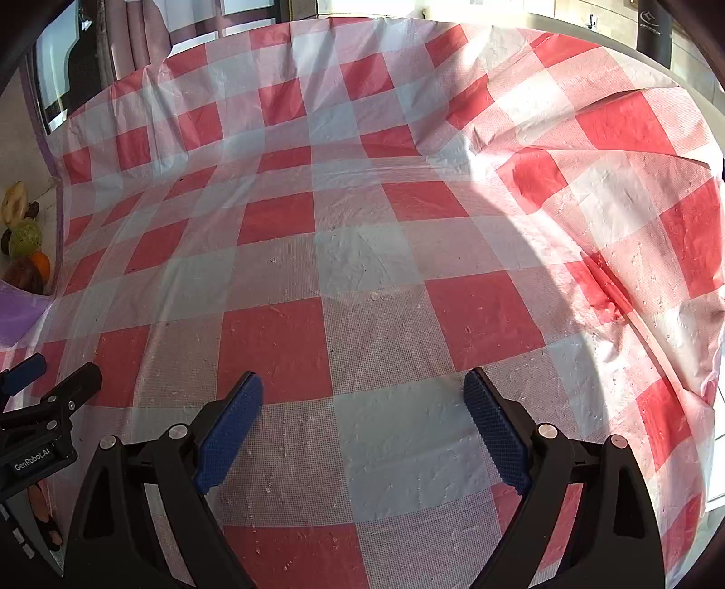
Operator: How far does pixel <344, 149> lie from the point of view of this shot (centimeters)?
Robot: around 26.8 centimetres
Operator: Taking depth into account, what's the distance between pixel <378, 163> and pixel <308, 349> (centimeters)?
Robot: around 19.8 centimetres
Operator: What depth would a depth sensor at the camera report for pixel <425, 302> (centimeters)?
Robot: around 14.6 centimetres
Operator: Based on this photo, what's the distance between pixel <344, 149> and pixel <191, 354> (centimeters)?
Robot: around 24.8 centimetres
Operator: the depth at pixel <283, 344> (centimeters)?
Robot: around 13.2 centimetres
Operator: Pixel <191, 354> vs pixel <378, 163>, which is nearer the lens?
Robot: pixel <191, 354>
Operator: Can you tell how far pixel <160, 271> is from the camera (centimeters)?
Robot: around 16.6 centimetres
